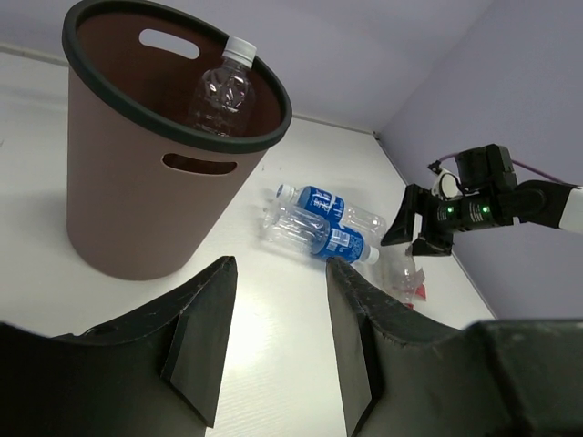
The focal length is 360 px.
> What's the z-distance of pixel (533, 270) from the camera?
77.5cm.
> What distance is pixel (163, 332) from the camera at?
7.1cm.
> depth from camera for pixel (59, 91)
54.2cm.
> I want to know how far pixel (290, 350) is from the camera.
47.2cm.
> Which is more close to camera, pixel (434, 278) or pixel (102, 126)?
Pixel (102, 126).
